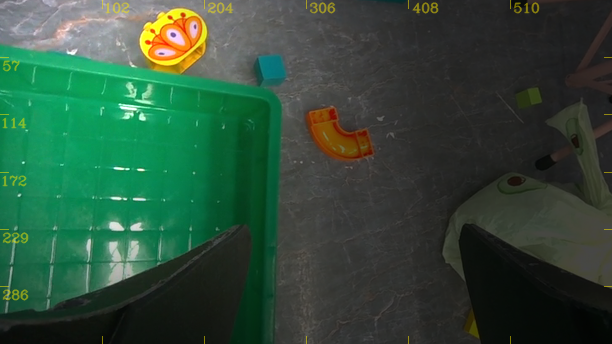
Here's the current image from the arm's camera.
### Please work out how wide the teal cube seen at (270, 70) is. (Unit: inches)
1.2

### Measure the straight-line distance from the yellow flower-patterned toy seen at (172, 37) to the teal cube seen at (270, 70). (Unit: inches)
3.6

